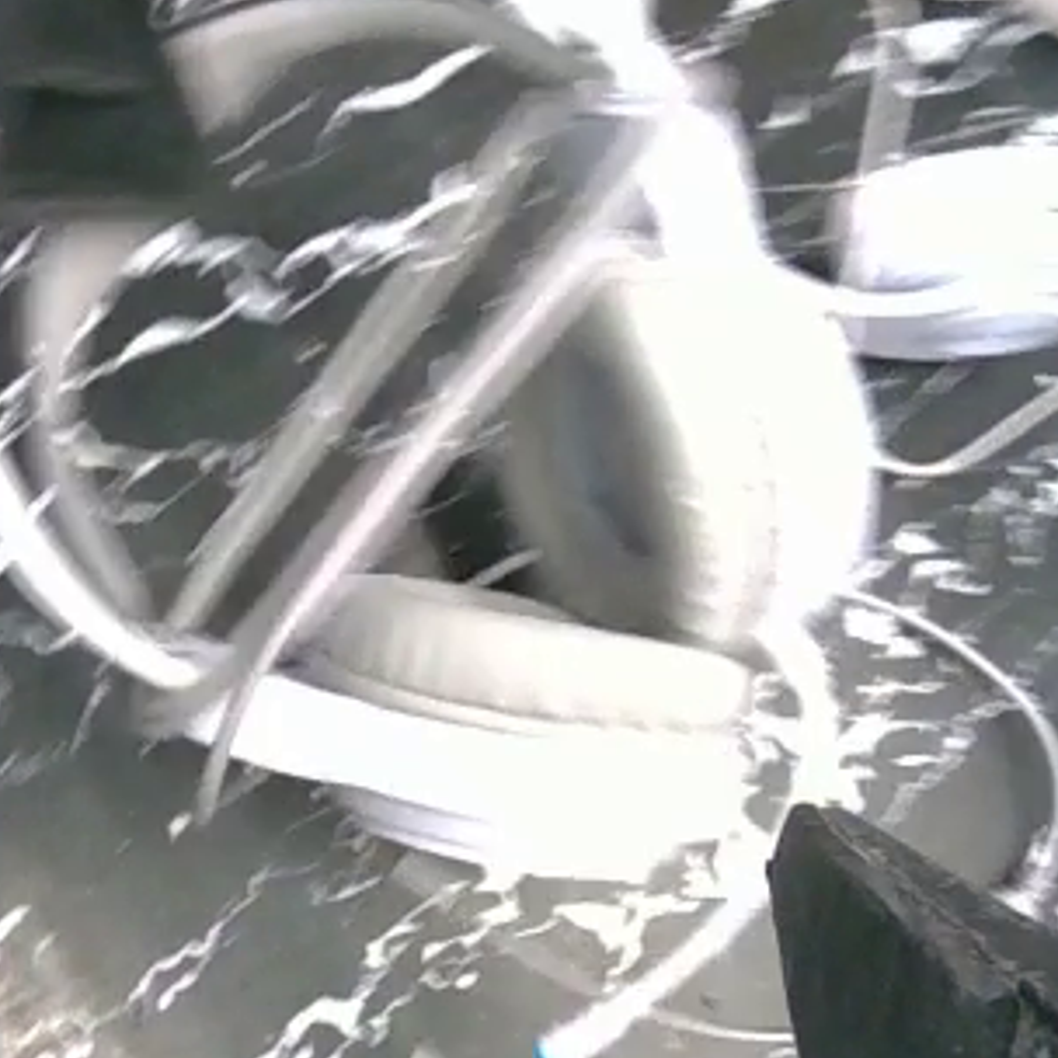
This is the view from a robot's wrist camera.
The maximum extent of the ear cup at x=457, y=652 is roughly ninety-one millimetres.
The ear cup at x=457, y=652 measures twenty-seven millimetres across.
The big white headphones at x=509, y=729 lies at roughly three hundred twenty millimetres from the camera.
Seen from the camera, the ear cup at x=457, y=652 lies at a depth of three hundred twenty-one millimetres.
